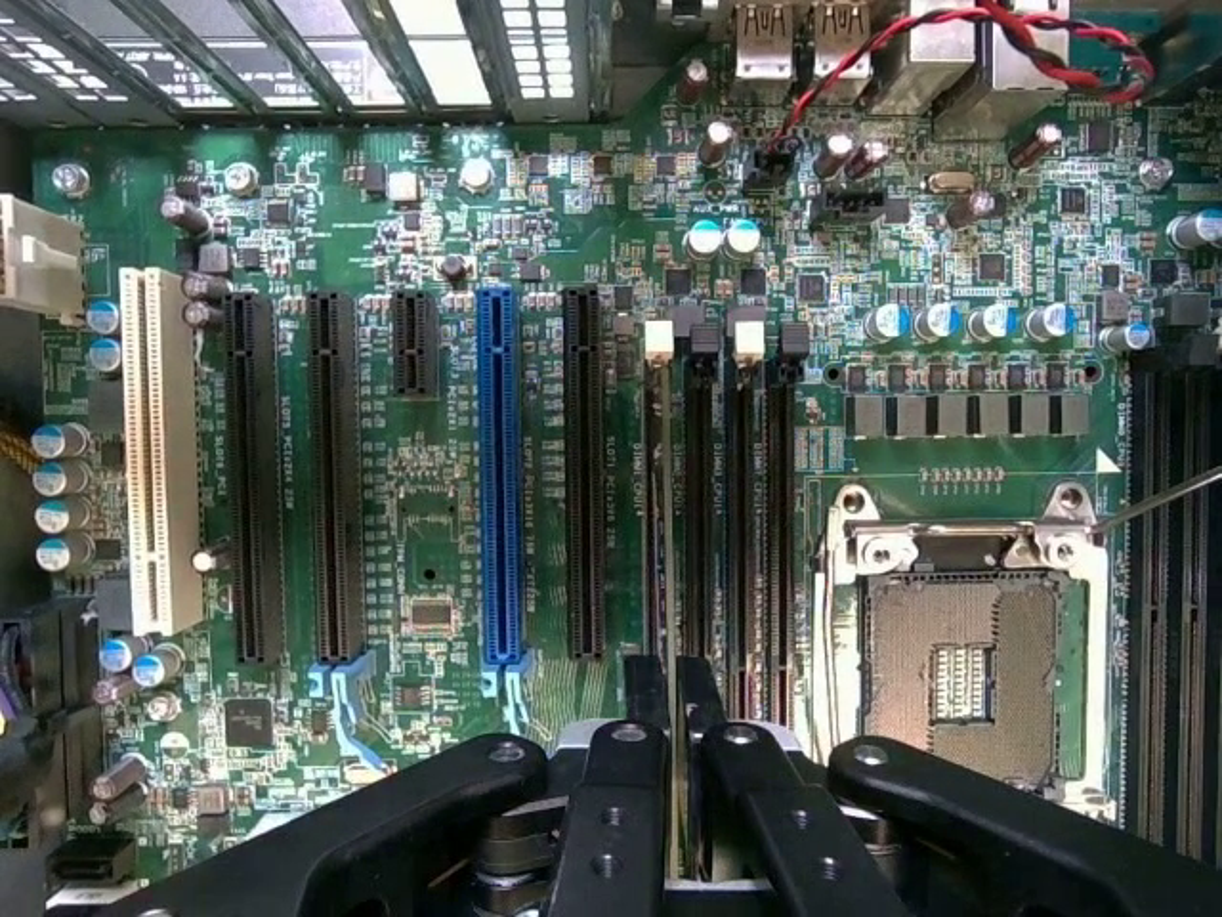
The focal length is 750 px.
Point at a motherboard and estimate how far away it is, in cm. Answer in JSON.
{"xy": [430, 497], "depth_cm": 19.0}
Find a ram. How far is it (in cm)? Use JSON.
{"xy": [667, 518], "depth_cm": 18.2}
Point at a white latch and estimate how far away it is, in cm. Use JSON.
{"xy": [659, 342], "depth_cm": 17.1}
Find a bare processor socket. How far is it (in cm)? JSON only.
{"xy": [965, 669], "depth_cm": 19.1}
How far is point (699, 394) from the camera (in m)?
0.185
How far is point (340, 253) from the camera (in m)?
0.187
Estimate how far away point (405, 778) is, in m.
0.096
